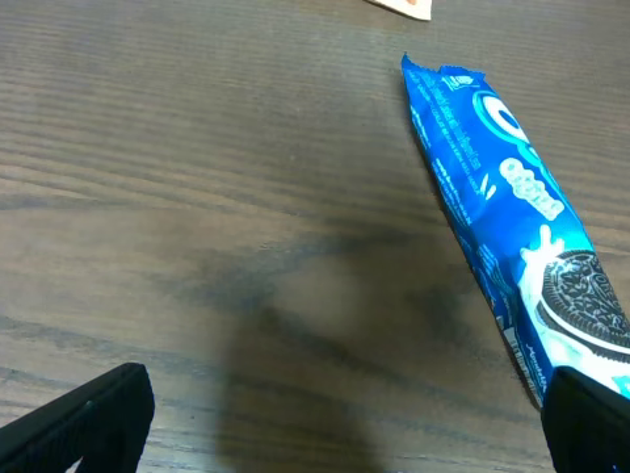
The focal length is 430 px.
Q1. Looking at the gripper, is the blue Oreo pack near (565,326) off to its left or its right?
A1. right

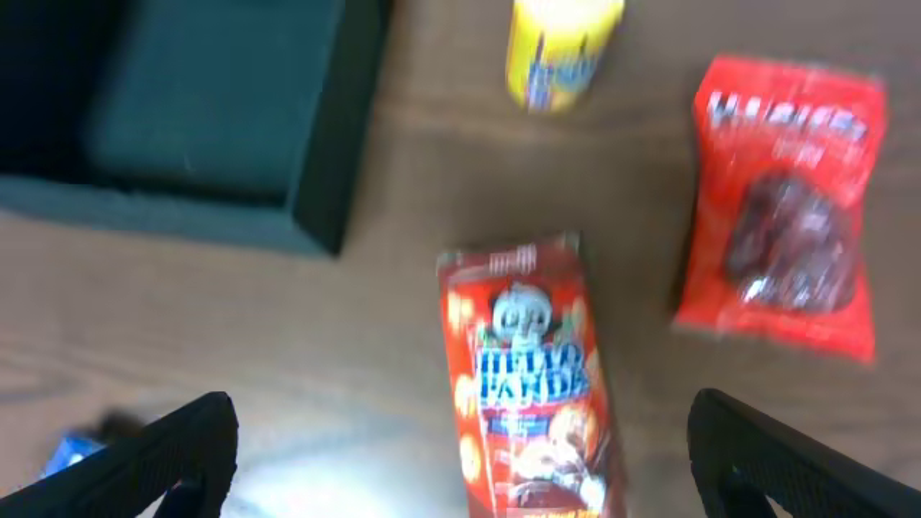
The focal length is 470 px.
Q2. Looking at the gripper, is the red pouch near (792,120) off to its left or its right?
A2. right

